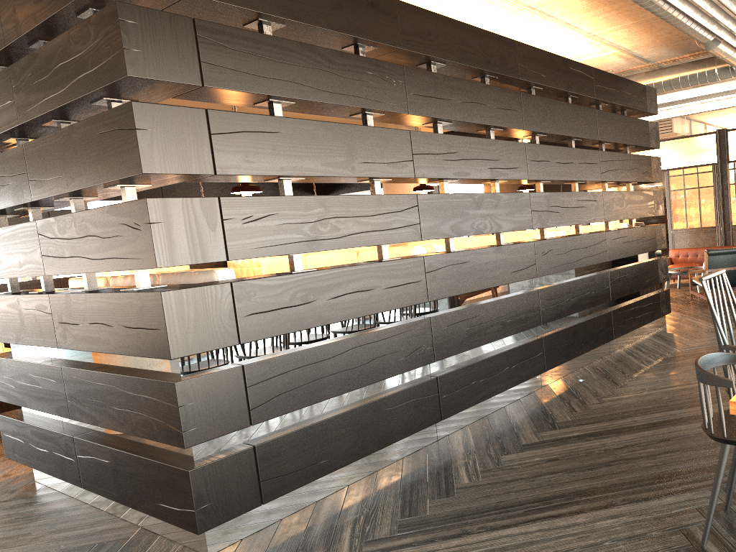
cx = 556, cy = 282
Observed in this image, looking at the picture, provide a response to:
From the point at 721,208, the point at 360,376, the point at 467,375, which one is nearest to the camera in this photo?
the point at 360,376

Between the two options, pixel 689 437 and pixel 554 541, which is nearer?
pixel 554 541

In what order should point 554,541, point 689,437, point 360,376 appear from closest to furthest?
point 554,541 < point 360,376 < point 689,437

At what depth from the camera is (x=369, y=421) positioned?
132 inches

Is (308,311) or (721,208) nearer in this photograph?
(308,311)

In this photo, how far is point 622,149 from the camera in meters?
6.70

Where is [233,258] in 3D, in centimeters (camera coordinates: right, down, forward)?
(-148, -11, 273)

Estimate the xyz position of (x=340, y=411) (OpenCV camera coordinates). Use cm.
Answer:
(-117, 70, 323)

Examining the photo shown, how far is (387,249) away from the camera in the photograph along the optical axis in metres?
3.64

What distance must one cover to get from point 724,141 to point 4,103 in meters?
10.0

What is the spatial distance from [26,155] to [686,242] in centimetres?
1116

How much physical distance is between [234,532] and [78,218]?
1644 mm

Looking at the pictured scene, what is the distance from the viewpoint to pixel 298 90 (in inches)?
119

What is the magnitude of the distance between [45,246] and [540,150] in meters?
3.17

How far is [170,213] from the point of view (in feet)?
8.22

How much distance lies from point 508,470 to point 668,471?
34.3 inches

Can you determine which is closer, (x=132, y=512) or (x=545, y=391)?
(x=132, y=512)

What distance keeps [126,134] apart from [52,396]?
5.90 feet

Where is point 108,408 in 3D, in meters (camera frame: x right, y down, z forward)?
(-2.19, 0.62, 2.91)

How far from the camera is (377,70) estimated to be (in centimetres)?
345

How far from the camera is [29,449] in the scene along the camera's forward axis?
11.8 feet

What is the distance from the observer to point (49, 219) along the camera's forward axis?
2.99 meters

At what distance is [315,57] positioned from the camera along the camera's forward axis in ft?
10.2
